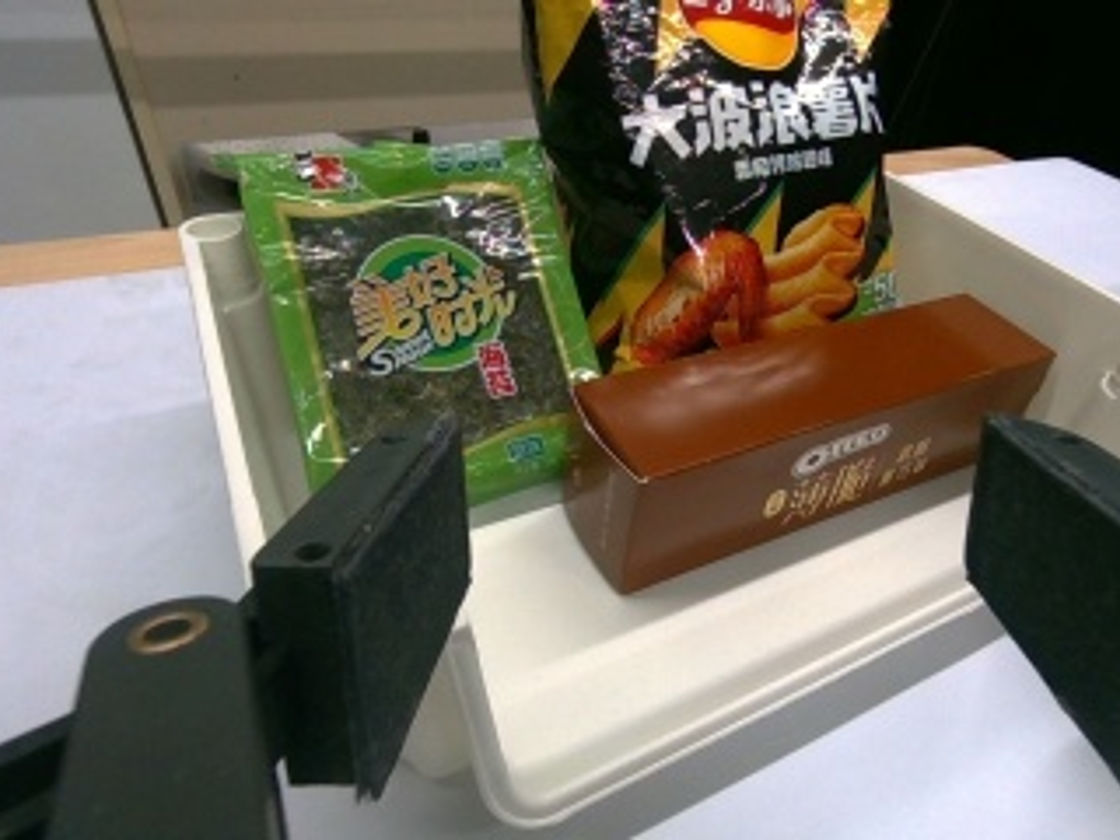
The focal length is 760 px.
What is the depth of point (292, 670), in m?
0.070
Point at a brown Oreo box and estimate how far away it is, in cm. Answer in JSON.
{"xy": [747, 439], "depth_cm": 23.1}
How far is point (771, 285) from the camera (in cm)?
27.3
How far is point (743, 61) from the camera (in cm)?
26.0
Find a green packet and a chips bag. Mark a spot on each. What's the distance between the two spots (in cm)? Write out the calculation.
Green packet: pixel (411, 253), depth: about 26.4 cm
Chips bag: pixel (705, 96), depth: about 25.5 cm
Gap in the image plane: about 11.4 cm
Depth gap = 26.4 - 25.5 = 0.9 cm
Distance = sqrt(gap in the image plane^2 + depth gap^2) = sqrt(11.4^2 + 0.9^2) = 11.4 cm
